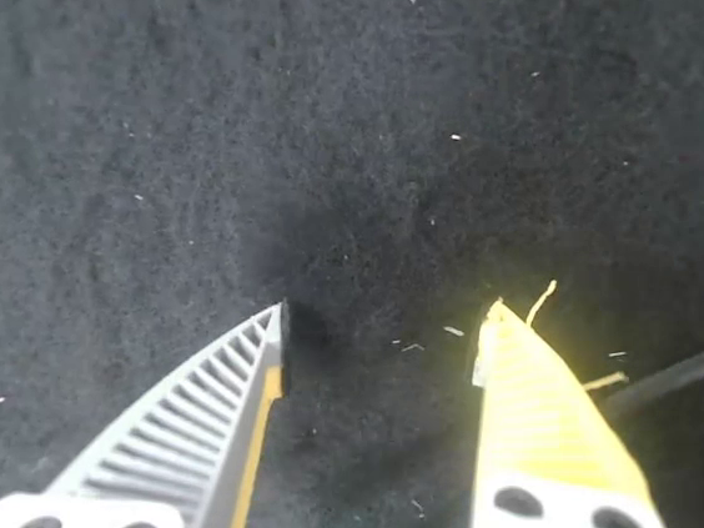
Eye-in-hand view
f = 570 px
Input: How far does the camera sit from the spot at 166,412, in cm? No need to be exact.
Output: around 8 centimeters
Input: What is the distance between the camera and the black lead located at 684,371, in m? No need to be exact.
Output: around 0.12 meters
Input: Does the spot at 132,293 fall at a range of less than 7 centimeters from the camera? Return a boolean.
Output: false
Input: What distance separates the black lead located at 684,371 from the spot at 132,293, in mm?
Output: around 119 millimeters
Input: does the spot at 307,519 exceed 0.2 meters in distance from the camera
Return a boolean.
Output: false
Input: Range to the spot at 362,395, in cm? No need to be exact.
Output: around 13 centimeters
